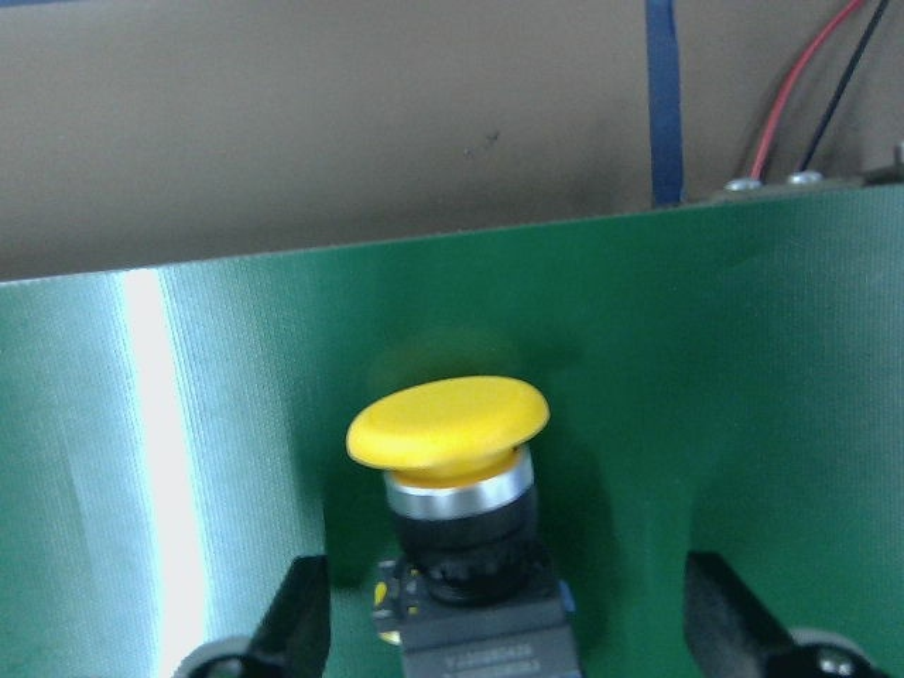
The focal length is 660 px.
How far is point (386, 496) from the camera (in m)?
0.154
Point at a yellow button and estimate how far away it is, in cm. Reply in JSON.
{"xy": [449, 430], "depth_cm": 13.0}
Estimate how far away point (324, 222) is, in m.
0.214
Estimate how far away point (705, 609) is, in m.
0.137
